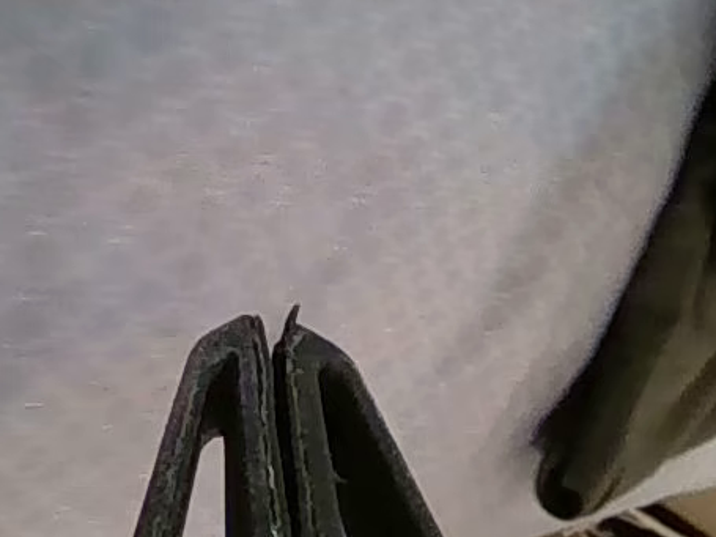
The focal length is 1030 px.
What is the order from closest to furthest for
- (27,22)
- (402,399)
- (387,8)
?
(27,22) < (387,8) < (402,399)

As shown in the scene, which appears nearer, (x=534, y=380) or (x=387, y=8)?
(x=387, y=8)

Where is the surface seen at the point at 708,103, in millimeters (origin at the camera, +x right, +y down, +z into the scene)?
(81, -38, 265)

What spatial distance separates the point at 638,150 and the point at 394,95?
0.095 metres

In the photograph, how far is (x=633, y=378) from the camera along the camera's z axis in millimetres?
292

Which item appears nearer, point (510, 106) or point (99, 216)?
point (99, 216)

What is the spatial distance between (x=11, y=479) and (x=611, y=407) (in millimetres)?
190

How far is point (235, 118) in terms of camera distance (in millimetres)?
146

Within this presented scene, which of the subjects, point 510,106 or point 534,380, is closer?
point 510,106

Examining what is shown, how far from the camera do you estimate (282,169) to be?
158 mm

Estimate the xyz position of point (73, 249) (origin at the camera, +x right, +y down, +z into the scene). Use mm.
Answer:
(-39, -3, 135)

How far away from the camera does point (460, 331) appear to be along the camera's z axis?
23.1 centimetres

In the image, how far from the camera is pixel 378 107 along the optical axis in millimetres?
169

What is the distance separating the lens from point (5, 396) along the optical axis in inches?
5.48

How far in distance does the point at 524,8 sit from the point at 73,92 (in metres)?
0.089

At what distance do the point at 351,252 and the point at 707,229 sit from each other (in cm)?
13.1

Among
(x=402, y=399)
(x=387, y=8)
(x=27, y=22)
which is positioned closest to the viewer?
(x=27, y=22)

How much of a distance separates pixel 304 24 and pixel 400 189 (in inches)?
1.80

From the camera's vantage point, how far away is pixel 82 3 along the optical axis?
4.69 inches

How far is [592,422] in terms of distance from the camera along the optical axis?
30.0cm

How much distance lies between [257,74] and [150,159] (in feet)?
0.064

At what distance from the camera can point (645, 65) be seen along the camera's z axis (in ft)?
0.747

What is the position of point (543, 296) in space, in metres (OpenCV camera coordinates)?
(0.042, 0.007, 0.250)
